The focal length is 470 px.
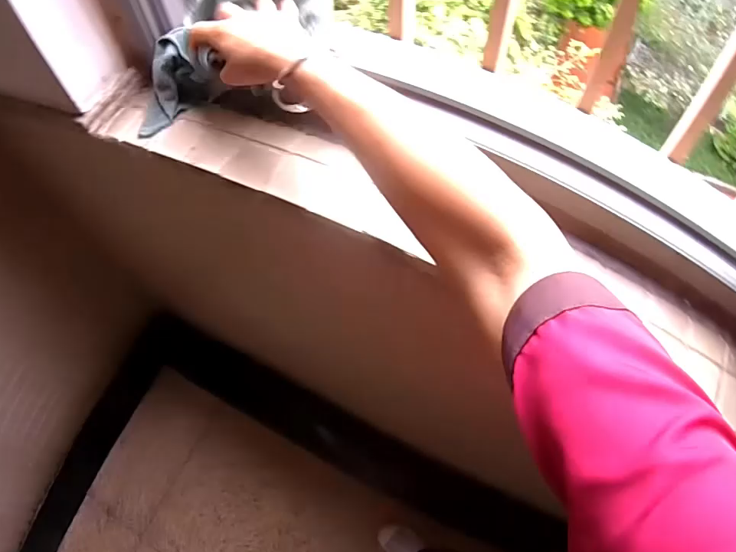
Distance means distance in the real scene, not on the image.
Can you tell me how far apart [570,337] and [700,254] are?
0.869 ft

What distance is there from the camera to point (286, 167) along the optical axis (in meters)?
0.417

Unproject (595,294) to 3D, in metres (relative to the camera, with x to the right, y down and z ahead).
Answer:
(0.105, 0.006, 0.199)

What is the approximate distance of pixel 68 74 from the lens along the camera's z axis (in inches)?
15.33

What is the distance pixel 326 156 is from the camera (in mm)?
423

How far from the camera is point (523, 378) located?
0.192m

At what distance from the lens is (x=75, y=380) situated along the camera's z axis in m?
1.136

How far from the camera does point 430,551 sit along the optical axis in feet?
3.517

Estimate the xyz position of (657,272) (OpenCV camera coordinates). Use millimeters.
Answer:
(253, -11, 356)

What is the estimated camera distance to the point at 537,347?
0.190m

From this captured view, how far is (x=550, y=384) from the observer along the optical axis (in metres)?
0.179

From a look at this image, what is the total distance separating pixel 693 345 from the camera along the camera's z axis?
0.346m

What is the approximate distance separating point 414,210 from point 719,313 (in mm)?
302

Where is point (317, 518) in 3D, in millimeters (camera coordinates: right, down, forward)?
(-133, 645, 1134)
